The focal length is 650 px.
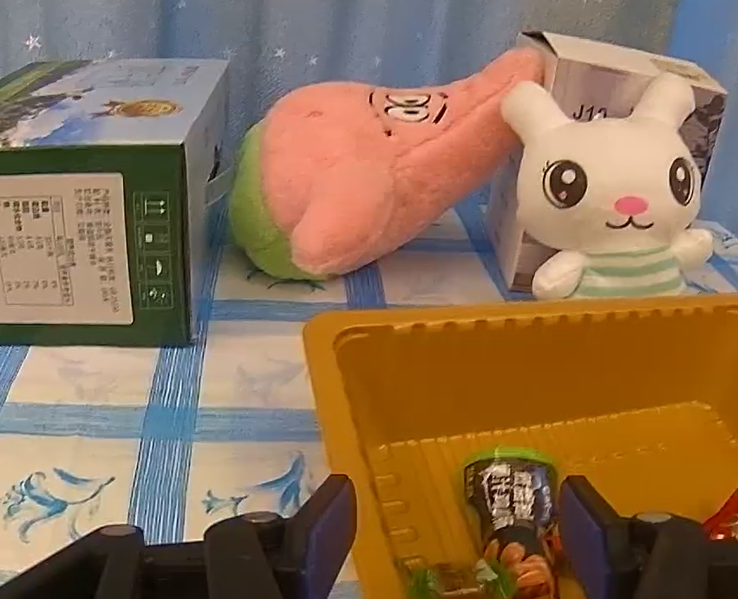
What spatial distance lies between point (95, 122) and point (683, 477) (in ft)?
1.28

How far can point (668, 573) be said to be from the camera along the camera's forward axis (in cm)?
7.5

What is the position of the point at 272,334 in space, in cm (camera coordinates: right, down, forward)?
(-6.1, 2.1, 40.6)

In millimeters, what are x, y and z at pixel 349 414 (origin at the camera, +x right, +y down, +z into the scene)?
(-8, 44, 247)

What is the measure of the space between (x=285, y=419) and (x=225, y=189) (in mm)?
187

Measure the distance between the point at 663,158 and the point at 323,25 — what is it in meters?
0.41

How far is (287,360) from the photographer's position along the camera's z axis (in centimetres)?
38.4

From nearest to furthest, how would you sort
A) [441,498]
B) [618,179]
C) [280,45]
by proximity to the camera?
[441,498] → [618,179] → [280,45]

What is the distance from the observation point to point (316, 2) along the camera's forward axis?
619 mm

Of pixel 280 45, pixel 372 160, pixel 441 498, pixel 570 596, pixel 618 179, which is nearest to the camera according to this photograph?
pixel 570 596

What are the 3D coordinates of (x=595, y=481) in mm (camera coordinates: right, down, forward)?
(114, 93, 307)

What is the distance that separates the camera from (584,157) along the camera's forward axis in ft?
1.19

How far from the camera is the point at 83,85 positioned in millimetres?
439

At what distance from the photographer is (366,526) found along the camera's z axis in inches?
8.09

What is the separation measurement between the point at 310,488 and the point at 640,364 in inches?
7.53

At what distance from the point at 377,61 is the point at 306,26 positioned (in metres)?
0.09

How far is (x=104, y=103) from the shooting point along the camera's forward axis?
38.7cm

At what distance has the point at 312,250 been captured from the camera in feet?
1.24

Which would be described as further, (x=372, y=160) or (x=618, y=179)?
(x=372, y=160)

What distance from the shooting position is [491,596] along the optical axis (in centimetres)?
23.2

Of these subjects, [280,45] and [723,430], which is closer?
[723,430]

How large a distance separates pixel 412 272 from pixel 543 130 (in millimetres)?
157

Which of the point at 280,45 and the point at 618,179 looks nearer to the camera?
the point at 618,179
